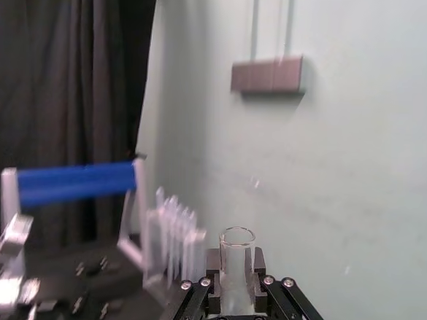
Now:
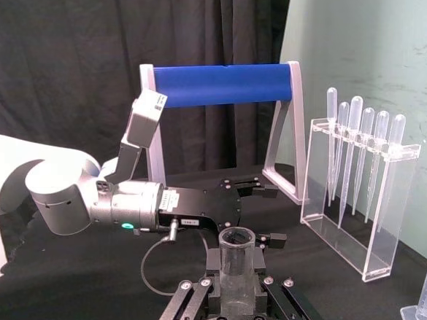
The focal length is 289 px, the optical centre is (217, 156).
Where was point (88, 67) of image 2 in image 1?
out of view
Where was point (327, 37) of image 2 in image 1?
[174, 125]
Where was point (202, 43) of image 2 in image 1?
[64, 126]
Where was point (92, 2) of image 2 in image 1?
out of view
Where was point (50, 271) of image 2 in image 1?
out of view
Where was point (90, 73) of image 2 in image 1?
out of view
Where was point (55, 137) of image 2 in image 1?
out of view
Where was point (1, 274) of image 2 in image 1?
out of view
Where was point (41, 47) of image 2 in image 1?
out of view
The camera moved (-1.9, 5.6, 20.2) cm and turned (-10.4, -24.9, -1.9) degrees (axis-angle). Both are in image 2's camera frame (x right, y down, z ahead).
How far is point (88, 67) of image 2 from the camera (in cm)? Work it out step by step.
In image 1: out of view, so can't triangulate
Estimated depth ≈ 107.1 cm
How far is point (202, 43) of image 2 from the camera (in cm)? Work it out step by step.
In image 1: (64, 126)
Lens distortion: small
With the camera's turn undone = (64, 126) rotated by (10.4, 24.9, 1.9) degrees = (201, 75)
Shift in y = 75 - 43 = 32 px
Pixels from centre = 75 - 156 = -81 px
Depth = (focal length · move down - pixels from centre · move ahead) / shift = (289 · 5.6 - (-81) · 20.2) / 32 = (1618.4 - (-1636.2)) / 32 = 3254.6 / 32 = 101.7 cm
